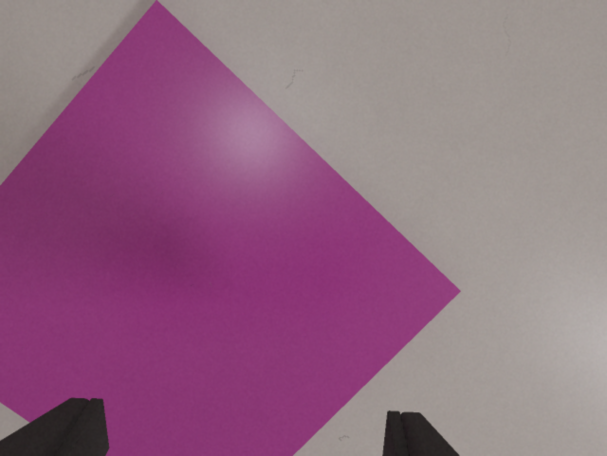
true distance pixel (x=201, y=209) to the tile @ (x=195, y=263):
0.5 in.
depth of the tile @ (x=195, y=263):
4.5 in.
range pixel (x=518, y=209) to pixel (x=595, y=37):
1.6 in.
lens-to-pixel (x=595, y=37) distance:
4.4 in.
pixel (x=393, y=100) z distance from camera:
4.4 in.
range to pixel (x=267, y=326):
4.7 in.
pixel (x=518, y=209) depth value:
4.8 in.
